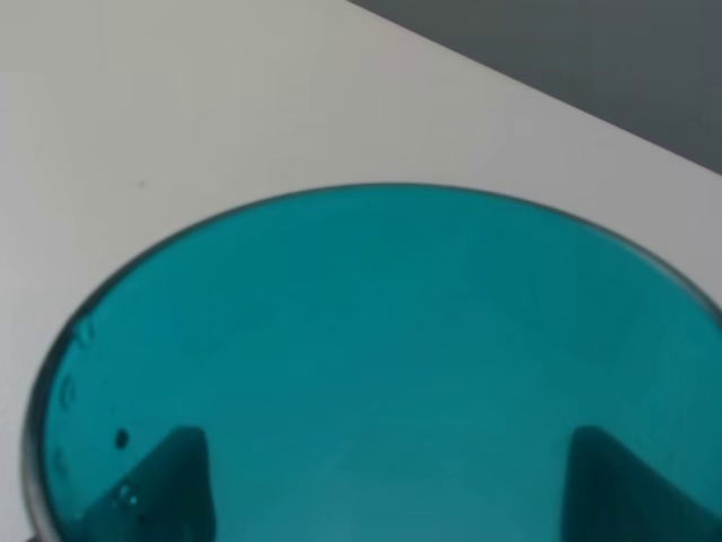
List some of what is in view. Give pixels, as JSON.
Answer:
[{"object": "teal cup", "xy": [372, 373]}]

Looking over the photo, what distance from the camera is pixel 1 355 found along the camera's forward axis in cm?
18.3

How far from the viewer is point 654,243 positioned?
23.3cm

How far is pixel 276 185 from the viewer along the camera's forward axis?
23.6 centimetres
